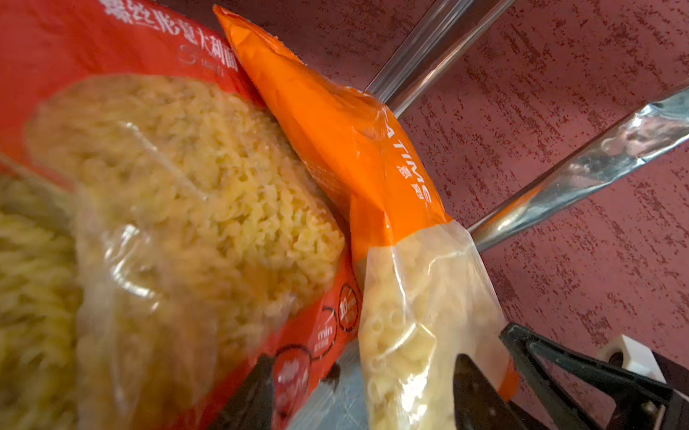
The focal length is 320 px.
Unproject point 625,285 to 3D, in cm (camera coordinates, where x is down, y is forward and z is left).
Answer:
(6.8, 31.9, -29.1)

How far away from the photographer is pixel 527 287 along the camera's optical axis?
0.392 metres

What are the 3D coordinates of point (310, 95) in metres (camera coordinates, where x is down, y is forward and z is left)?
(-0.060, 0.170, 0.018)

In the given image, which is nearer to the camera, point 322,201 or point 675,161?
point 322,201

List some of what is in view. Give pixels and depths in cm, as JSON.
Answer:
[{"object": "red bag", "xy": [59, 56], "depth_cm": 10.4}]

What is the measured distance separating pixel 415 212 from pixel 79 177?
0.154 meters

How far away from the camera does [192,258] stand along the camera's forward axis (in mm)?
113

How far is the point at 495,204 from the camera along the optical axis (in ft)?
1.356

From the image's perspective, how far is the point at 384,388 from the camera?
144mm

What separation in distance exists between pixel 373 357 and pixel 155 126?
125 mm

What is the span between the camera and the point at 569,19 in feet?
1.105

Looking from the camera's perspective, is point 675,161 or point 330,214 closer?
point 330,214

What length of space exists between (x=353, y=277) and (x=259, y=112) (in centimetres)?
9.7

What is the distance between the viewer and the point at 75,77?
106 millimetres

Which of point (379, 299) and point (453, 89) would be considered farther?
point (453, 89)

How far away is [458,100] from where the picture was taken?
0.443m

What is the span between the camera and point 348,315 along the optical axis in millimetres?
168

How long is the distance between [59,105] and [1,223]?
3.5cm
